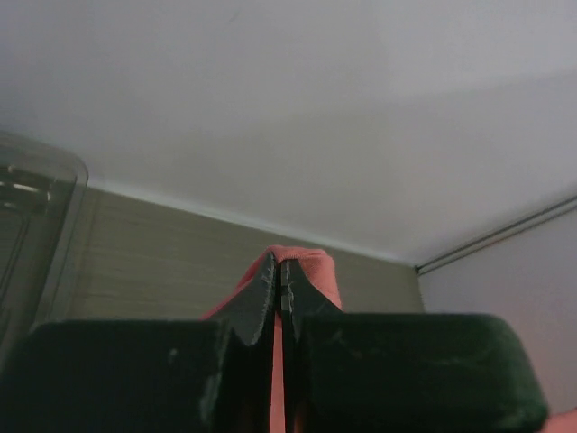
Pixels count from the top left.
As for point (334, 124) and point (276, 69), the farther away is point (334, 124).
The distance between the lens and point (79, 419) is 1.1 in.
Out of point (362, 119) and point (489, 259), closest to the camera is point (362, 119).
